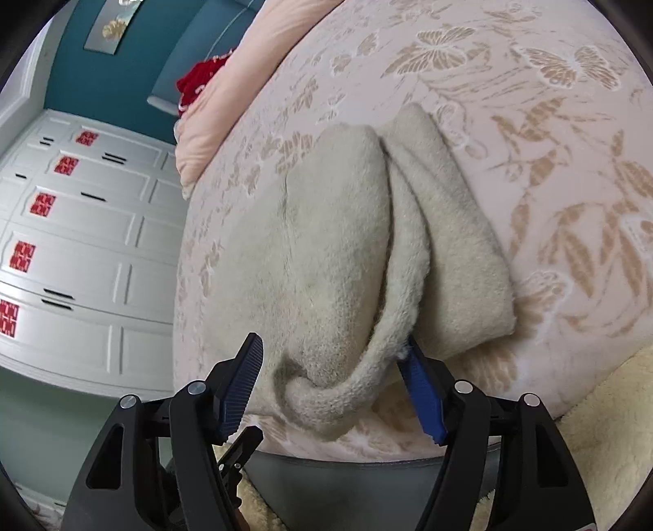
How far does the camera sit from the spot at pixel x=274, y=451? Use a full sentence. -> The camera sees the spot at pixel x=274, y=451 at a depth of 27.5 cm.
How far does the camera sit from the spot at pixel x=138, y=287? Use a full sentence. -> The camera sees the spot at pixel x=138, y=287 at a depth of 120.9 cm.
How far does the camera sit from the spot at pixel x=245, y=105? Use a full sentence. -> The camera sees the spot at pixel x=245, y=105 at a depth of 78.7 cm.
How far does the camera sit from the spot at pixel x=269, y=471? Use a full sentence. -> The camera sees the spot at pixel x=269, y=471 at a depth of 29.3 cm.
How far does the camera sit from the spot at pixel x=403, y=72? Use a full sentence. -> The camera sees the spot at pixel x=403, y=72 at a depth of 23.2 cm.
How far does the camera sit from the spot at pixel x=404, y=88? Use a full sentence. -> The camera sees the spot at pixel x=404, y=88 at a depth of 22.5 cm.
